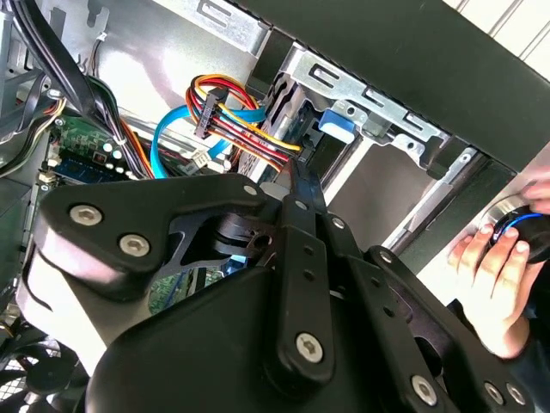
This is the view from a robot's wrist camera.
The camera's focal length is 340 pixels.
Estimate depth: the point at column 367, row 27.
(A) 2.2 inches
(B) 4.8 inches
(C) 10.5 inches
(B) 4.8 inches

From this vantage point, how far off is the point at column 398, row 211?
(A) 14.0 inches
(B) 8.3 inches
(B) 8.3 inches

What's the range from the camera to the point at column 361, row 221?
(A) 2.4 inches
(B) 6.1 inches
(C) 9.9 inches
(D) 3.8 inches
(C) 9.9 inches

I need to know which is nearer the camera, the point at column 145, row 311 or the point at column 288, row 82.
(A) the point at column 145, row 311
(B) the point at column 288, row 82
(A) the point at column 145, row 311

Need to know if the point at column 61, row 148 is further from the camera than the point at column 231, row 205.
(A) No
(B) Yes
(B) Yes

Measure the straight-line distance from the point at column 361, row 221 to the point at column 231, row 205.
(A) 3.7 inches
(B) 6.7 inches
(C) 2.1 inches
(B) 6.7 inches

